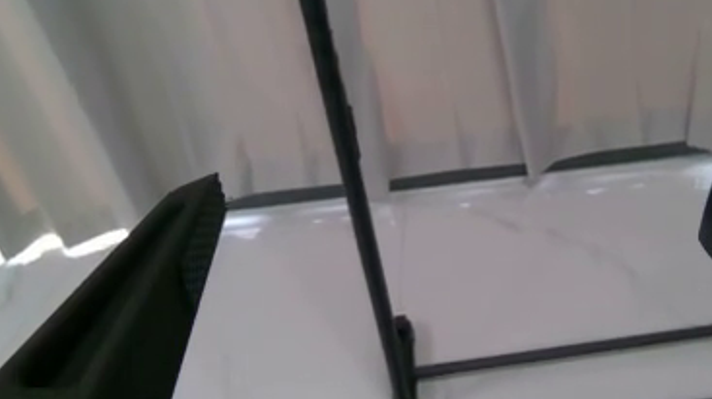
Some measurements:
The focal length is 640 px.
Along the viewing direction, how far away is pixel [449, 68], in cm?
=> Depth: 141.1 cm.
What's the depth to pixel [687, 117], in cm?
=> It's 138.7 cm away.
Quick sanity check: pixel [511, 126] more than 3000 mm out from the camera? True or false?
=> False.
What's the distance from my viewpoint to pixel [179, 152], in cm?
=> It's roughly 155.5 cm from the lens.
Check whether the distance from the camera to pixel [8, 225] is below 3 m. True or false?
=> True.
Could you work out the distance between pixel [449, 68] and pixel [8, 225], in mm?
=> Looks like 1112 mm.
